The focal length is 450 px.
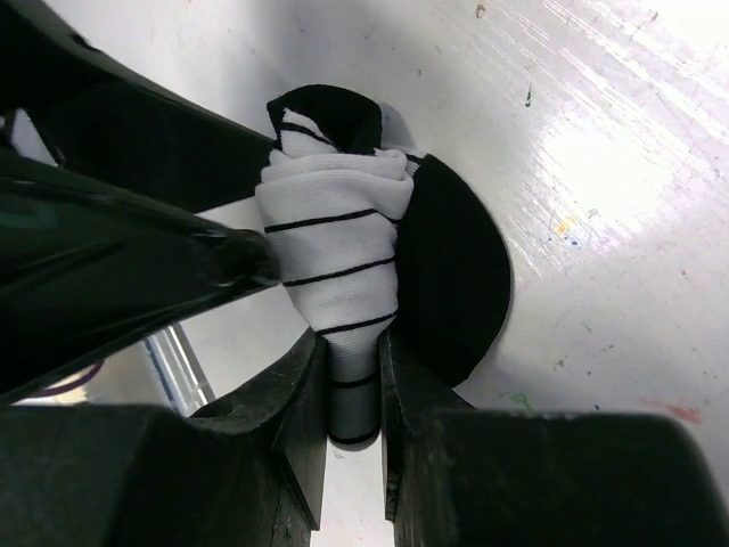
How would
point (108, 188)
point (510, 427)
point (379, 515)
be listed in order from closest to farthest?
point (510, 427)
point (108, 188)
point (379, 515)

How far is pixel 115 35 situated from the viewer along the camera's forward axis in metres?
0.302

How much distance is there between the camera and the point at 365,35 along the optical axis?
0.455 ft

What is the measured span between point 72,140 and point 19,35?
0.031 meters

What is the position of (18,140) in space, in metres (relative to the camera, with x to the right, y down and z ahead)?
(-0.115, -0.042, 0.144)

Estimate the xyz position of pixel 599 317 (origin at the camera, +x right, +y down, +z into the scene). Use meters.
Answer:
(0.053, 0.011, 0.104)

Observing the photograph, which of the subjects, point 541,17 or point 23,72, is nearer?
point 541,17

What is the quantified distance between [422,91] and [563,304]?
0.230 feet

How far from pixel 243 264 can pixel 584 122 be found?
84 millimetres

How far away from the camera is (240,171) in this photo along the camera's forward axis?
0.160 m

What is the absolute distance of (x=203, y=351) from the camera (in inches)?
12.04

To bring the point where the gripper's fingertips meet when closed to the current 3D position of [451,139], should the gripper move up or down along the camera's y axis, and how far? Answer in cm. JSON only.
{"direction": "up", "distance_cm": 5.5}

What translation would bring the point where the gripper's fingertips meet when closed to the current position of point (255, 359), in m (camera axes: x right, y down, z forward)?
(-0.060, 0.030, 0.098)

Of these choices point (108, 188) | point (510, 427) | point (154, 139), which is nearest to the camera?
point (510, 427)

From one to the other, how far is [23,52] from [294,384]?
0.134m

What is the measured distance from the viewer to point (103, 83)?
0.140 metres

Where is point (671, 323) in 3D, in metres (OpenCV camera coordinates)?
(0.063, 0.011, 0.093)

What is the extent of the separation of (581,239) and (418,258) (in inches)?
1.69

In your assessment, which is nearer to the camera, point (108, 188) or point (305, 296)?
point (108, 188)

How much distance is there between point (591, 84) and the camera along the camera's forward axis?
0.311 feet

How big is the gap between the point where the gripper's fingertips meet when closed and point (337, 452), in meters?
0.085

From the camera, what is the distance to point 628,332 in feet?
0.328

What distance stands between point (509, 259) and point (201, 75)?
0.617 ft

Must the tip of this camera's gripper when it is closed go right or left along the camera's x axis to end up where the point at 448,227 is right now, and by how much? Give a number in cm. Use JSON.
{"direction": "right", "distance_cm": 2.6}

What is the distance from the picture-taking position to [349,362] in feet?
0.403

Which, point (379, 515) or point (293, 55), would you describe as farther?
point (379, 515)

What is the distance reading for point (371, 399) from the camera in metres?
0.126
